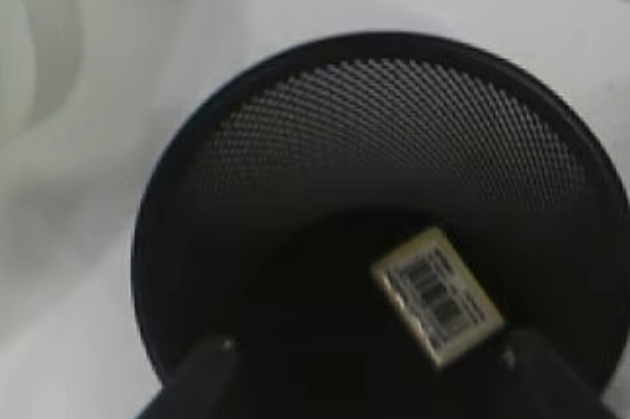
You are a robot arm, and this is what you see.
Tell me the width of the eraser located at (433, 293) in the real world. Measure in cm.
About 2.2 centimeters.
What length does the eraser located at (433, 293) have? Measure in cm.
About 3.2 centimeters.
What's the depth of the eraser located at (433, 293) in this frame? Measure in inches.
About 9.7 inches.
